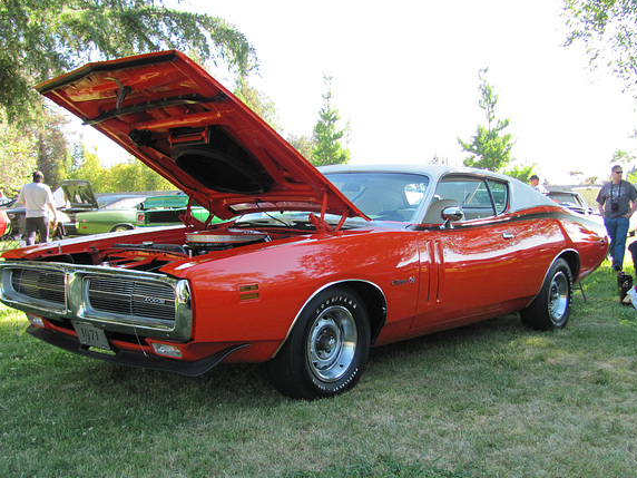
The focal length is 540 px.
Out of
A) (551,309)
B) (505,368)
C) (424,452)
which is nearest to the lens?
(424,452)

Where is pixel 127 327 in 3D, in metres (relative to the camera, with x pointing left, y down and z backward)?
(0.98, 0.45, -2.76)

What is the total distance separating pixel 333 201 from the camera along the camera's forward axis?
358 centimetres

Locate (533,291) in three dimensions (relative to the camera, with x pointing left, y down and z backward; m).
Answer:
(-1.84, 0.45, -4.65)

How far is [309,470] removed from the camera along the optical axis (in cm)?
233

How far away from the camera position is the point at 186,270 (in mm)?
2649

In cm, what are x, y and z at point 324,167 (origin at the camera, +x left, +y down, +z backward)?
(-5, -62, -472)

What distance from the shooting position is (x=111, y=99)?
3343mm

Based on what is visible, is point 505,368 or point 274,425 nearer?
point 274,425

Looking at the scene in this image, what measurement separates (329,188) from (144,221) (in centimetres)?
851

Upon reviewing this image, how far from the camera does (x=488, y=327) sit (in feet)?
16.9

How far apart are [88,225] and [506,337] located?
34.0ft

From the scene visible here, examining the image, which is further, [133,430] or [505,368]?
[505,368]

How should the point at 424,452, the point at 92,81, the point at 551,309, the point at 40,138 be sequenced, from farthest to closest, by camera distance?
the point at 40,138 > the point at 551,309 > the point at 92,81 > the point at 424,452

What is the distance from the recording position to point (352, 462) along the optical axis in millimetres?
2404

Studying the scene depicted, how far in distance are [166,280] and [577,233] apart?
408cm

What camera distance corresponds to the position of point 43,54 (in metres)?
10.1

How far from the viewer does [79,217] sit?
12.3 m

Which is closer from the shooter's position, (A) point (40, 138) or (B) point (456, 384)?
(B) point (456, 384)

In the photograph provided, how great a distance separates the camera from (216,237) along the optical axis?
348cm

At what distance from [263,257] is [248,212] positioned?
164cm

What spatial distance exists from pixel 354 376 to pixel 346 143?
43034 mm

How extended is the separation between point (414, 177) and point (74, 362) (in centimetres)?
283
